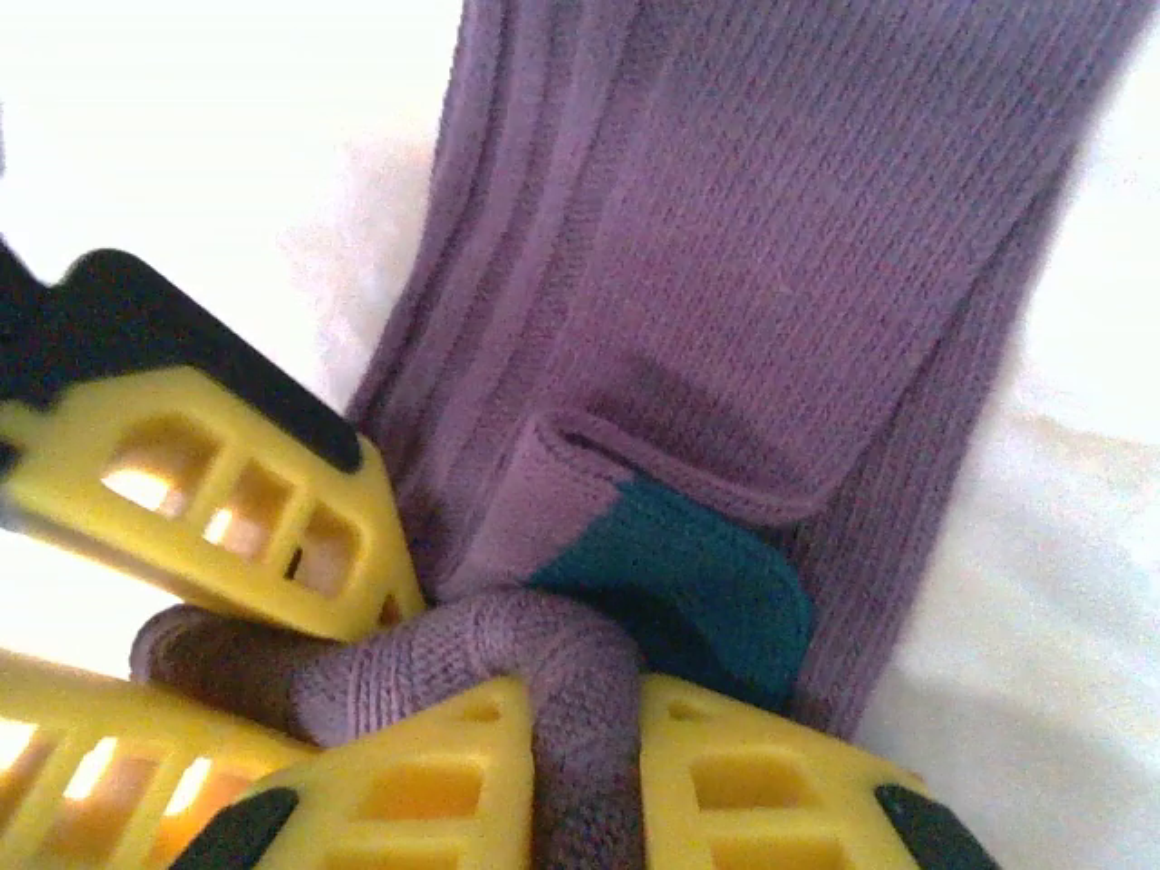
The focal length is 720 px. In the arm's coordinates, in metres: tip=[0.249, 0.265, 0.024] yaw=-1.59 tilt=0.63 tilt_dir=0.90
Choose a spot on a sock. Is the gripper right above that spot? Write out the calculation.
Sock: at (492, 662)
Going straight down, the gripper lands at: (635, 670)
Offset right in the image ≈ -0.004 m
Offset up in the image ≈ 0.011 m
Image right, in the arm's axes = (cos(yaw), sin(yaw)) = (cos(-1.59), sin(-1.59)) = (-0.019, -1.000)
Image up, in the arm's axes = (-sin(yaw), cos(yaw)) = (1.000, -0.019)
Move = offset right × image right + offset up × image up = -0.004 × (-0.019, -1.000) + 0.011 × (1.000, -0.019) = (0.011, 0.004) m
Target = tip + move = (0.249, 0.265) + (0.011, 0.004) = (0.260, 0.269) m
Distance to move = √(0.011² + 0.004²) = 0.012 m
Lined up (within 0.02 m)? 0.012 < 0.02, so yes
